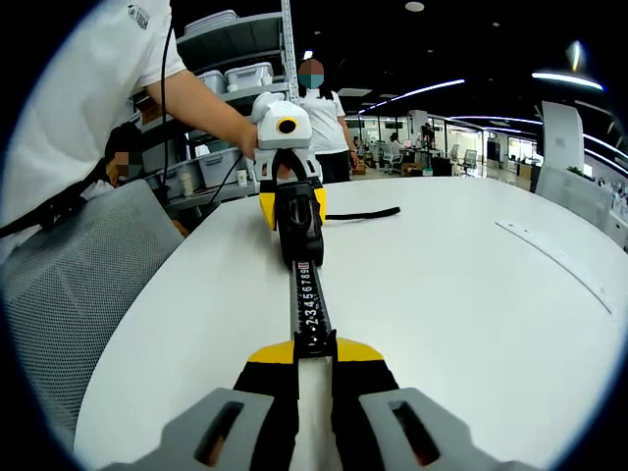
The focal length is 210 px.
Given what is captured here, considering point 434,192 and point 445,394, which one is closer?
point 445,394

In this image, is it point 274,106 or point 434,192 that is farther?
point 434,192

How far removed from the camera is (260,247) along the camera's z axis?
0.28 m

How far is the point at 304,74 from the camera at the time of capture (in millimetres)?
995

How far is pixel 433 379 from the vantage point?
3.57 inches

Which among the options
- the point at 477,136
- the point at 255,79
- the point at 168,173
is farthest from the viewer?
the point at 477,136

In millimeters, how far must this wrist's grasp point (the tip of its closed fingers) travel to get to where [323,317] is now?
14

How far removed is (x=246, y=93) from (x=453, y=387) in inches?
47.05

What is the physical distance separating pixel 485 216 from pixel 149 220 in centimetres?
63.1

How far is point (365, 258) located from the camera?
22.5cm

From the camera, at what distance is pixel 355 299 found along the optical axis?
0.17 metres

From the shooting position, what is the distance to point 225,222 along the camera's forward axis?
40.4 cm

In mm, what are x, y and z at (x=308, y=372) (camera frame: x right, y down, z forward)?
(-6, 81, 111)

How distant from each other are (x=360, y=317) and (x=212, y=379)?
119 mm

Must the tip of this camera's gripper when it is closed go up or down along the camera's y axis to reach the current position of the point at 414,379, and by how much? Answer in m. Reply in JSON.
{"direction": "down", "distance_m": 0.021}

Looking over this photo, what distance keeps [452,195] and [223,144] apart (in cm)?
139.1

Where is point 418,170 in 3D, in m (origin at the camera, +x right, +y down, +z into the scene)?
(2.100, -1.491, 3.771)

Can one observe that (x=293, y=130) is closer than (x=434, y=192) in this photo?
Yes

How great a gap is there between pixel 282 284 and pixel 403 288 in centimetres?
11.6

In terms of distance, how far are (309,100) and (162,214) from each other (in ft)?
3.92

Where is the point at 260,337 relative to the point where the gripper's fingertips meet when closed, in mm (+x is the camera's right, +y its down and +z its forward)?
(-47, 10, 15)

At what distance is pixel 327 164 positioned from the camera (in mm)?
1287

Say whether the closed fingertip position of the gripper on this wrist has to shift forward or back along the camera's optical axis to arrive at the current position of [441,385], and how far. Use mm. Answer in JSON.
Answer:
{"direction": "back", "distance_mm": 40}

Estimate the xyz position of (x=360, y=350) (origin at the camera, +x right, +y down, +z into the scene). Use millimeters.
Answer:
(21, 53, 89)

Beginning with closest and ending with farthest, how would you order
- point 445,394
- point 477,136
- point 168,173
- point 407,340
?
1. point 445,394
2. point 407,340
3. point 168,173
4. point 477,136

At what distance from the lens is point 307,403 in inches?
3.59

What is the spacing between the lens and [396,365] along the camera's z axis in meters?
0.11
